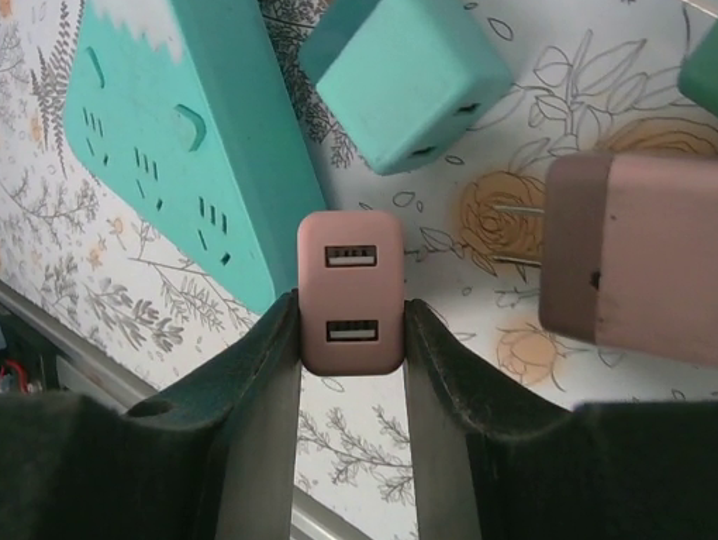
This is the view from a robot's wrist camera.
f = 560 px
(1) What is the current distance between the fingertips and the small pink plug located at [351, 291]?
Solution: 1.8 centimeters.
